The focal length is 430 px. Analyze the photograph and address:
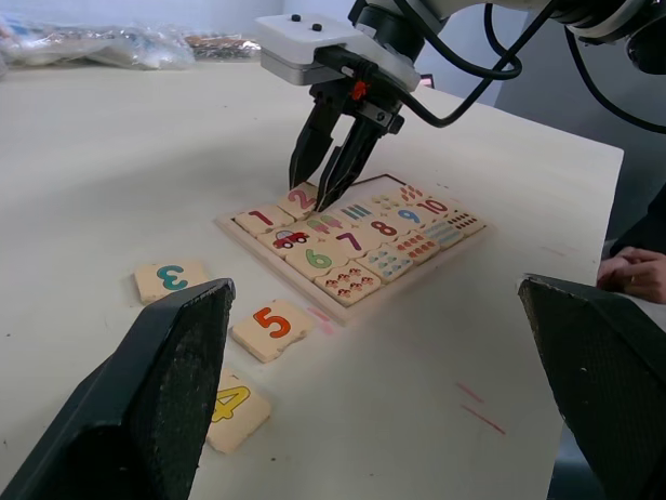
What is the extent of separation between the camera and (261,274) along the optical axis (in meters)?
0.258

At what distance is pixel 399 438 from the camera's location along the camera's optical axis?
0.601 ft

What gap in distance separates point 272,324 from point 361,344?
48 mm

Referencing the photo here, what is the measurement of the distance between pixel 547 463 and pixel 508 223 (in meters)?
0.240

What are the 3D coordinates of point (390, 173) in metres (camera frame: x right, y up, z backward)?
(0.058, 0.076, -0.428)

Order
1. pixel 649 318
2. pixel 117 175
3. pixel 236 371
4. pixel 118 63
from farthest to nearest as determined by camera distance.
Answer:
1. pixel 118 63
2. pixel 117 175
3. pixel 236 371
4. pixel 649 318

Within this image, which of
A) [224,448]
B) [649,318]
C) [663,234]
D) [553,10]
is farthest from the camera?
[663,234]

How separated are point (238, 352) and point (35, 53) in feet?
1.631

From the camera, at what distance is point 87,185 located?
1.002ft

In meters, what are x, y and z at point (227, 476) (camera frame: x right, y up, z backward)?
(-0.039, -0.083, -0.157)

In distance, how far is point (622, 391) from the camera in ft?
0.219

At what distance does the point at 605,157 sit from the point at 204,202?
0.729 m

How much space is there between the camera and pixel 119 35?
57.1 centimetres

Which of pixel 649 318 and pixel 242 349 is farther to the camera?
pixel 242 349

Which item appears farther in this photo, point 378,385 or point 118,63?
point 118,63

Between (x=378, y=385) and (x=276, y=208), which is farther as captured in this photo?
(x=276, y=208)

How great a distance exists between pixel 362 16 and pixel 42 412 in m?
0.281

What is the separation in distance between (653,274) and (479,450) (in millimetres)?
781

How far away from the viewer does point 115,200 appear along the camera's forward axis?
0.971 ft

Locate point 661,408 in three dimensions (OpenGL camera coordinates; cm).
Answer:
(4.6, -2.2, -5.9)

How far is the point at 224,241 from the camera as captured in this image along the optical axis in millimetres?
279

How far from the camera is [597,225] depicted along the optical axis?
1.375 feet

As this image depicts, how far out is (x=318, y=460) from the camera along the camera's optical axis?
169 mm
